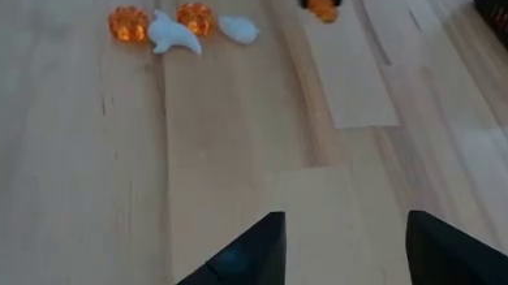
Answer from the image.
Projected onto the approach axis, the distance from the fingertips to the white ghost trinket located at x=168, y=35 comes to sixteen centimetres.
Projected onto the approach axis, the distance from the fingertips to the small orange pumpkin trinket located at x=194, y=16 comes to eighteen centimetres.
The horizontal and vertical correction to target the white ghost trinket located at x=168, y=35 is nine centimetres left and four centimetres up.
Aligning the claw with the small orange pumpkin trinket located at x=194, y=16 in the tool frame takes eight centimetres left and five centimetres up.
